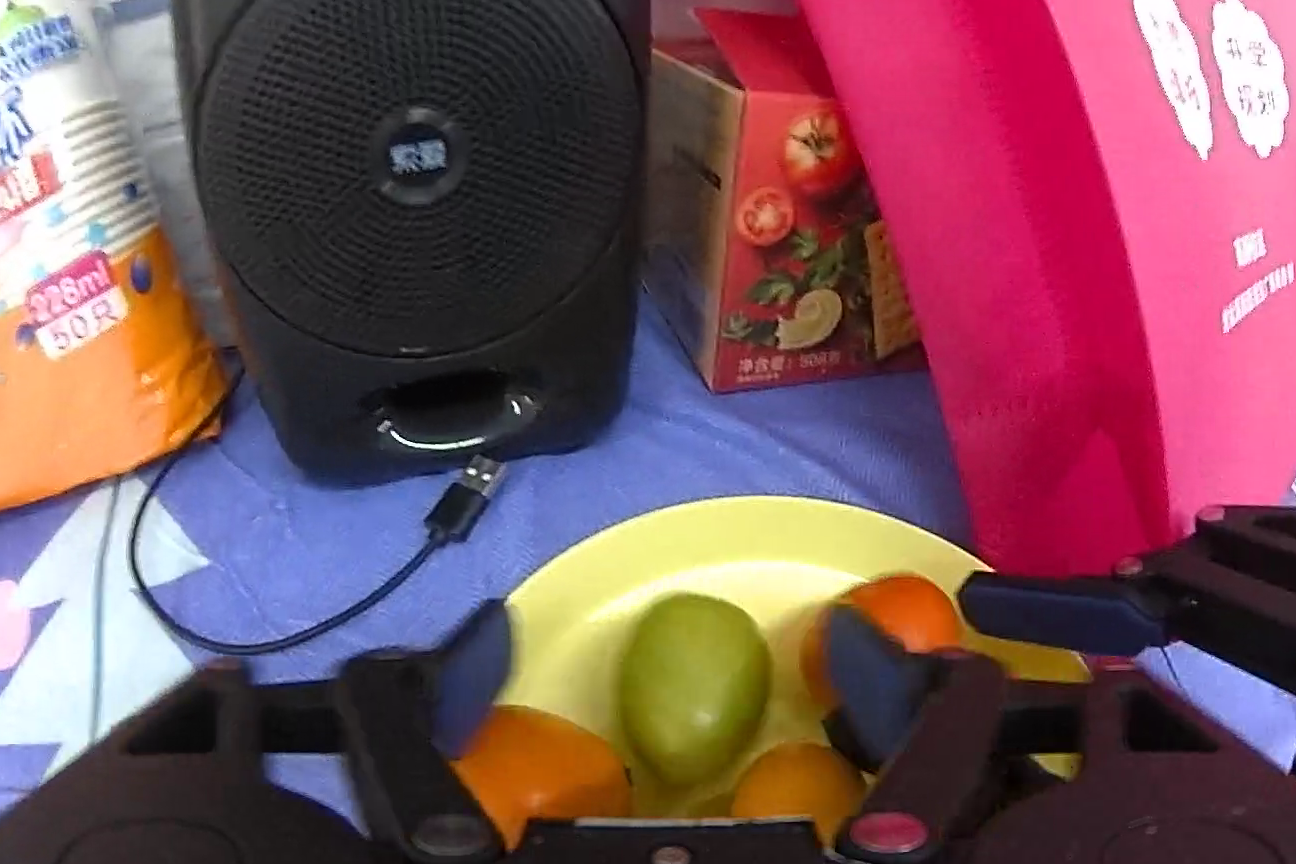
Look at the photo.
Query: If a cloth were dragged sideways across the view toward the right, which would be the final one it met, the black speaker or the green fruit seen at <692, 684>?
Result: the green fruit
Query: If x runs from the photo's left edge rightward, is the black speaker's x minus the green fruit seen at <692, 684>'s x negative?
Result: yes
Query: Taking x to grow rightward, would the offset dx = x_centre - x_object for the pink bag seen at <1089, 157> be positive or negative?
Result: negative
